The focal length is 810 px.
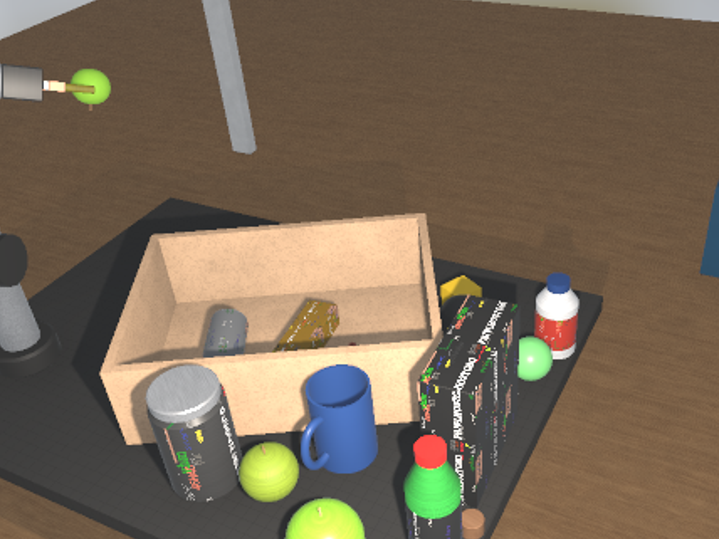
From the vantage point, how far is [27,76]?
1256 mm

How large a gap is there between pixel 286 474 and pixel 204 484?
9.5cm

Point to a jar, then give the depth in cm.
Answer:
(194, 432), 86.5 cm

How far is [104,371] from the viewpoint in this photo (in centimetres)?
95.3

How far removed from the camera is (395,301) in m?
1.205

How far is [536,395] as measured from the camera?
3.343 feet

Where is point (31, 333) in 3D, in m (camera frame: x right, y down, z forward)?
(-0.452, 0.088, 1.142)

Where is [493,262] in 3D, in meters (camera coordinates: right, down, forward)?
(0.485, -0.024, 2.919)

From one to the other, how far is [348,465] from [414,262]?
14.89 inches

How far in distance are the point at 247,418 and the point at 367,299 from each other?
0.977 feet

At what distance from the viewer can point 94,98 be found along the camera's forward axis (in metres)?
1.314

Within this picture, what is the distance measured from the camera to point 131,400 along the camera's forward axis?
0.977m

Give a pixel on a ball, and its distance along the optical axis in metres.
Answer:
[533, 358], 1.007 metres

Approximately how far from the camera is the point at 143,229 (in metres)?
1.454

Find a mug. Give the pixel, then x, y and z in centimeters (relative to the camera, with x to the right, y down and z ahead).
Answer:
(340, 427), at (-2.1, 17.6, 90.1)

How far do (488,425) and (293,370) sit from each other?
24.0 cm

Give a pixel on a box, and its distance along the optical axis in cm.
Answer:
[472,390], 79.2 cm

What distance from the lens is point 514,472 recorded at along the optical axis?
3.024 feet

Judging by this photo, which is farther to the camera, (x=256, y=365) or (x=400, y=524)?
(x=256, y=365)
